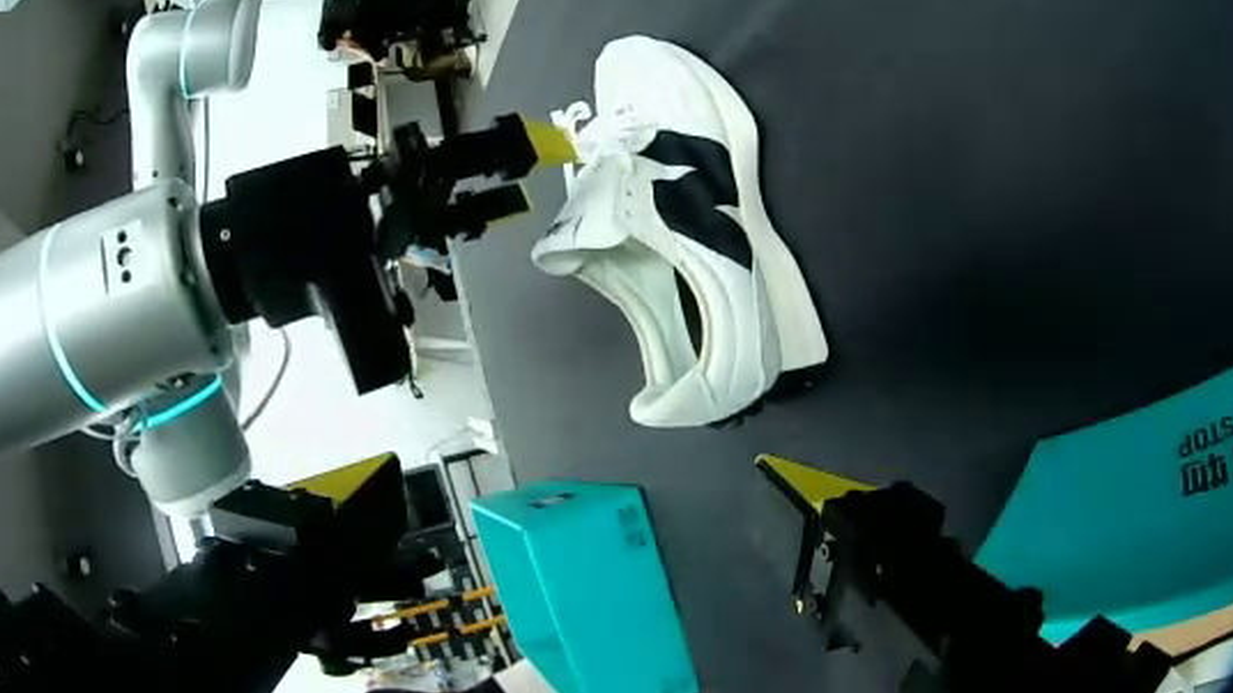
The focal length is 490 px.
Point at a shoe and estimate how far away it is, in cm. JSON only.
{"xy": [665, 229], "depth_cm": 27.0}
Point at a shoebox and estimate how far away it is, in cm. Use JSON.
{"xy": [573, 558], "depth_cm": 44.6}
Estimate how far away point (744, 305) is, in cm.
25.5
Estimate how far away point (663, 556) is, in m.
0.474
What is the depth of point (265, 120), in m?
3.122
